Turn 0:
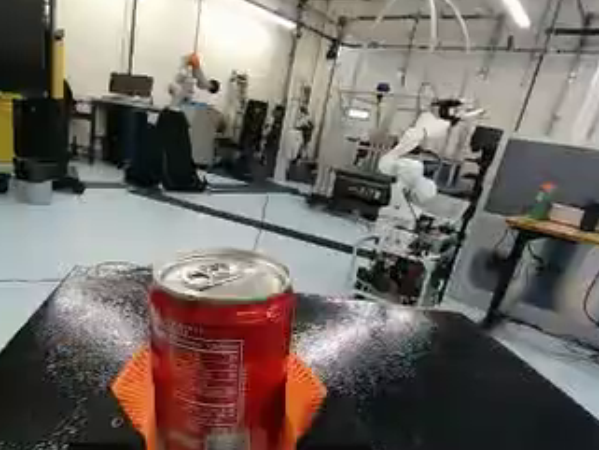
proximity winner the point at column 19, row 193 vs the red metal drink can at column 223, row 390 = The red metal drink can at column 223, row 390.
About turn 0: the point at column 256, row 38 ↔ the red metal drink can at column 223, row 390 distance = 8.5 metres.
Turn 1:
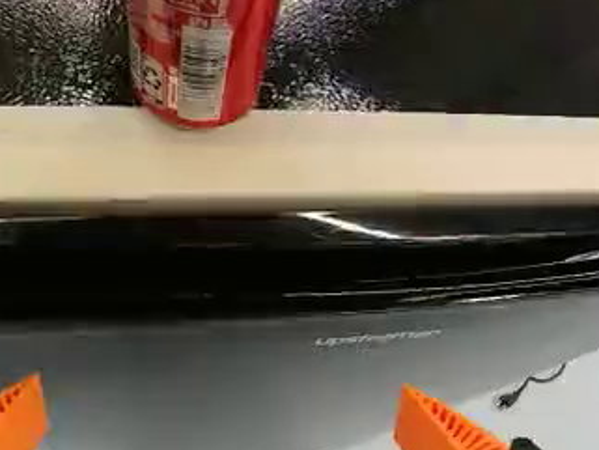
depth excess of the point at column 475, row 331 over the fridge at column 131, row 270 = 0.1 metres.
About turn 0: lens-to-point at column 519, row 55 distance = 7.8 metres.
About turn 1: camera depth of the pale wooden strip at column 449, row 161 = 0.2 metres.
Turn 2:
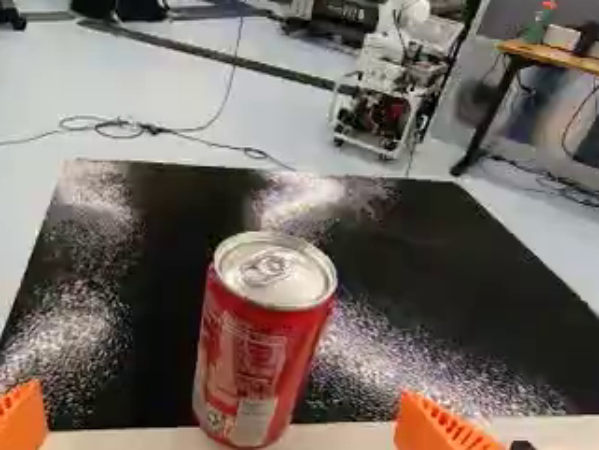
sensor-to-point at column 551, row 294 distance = 0.4 metres.
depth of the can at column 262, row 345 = 0.2 metres.
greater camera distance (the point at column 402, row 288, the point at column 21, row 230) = The point at column 21, row 230.
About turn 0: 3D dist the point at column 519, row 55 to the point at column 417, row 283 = 6.1 metres.
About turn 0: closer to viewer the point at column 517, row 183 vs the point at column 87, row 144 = The point at column 517, row 183.
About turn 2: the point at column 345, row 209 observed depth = 0.5 metres.
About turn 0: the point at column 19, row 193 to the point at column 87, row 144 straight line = 3.3 metres.
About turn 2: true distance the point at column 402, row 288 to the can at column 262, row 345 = 0.2 metres.
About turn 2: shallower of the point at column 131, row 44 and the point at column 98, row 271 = The point at column 98, row 271.
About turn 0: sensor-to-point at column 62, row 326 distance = 0.4 metres.
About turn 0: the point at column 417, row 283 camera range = 2.9 metres.
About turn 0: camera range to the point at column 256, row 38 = 8.1 metres.
